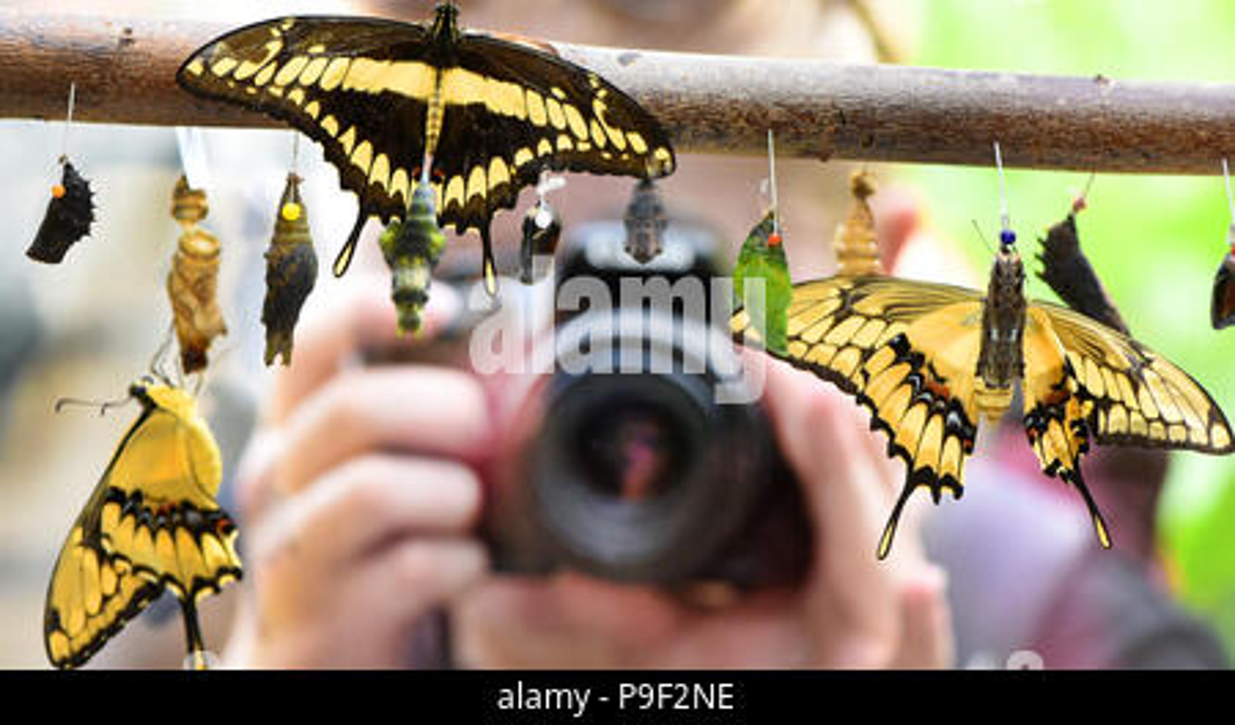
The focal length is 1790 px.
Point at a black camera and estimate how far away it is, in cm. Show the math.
Pixel: (643, 432)
Endpoints: (607, 221), (668, 583)
Apparent size = sqrt((668 - 607)^2 + (583 - 221)^2) = 367 px
True size: about 10.5 cm
Depth = focal length * true size / apparent size = 1790 * 10.5 / 367 = 51.2 cm
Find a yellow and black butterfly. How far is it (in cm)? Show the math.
Pixel: (144, 534)
Endpoints: (78, 665), (196, 402)
Apparent size = sqrt((196 - 78)^2 + (665 - 402)^2) = 288 px
True size: about 6.1 cm
Depth = focal length * true size / apparent size = 1790 * 6.1 / 288 = 37.9 cm
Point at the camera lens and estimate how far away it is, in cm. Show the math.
Pixel: (640, 454)
Endpoints: (629, 314), (651, 580)
Apparent size = sqrt((651 - 629)^2 + (580 - 314)^2) = 267 px
True size: about 7.6 cm
Depth = focal length * true size / apparent size = 1790 * 7.6 / 267 = 51.0 cm
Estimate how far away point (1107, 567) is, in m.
0.56
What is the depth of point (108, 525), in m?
0.38
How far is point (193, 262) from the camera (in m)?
0.38
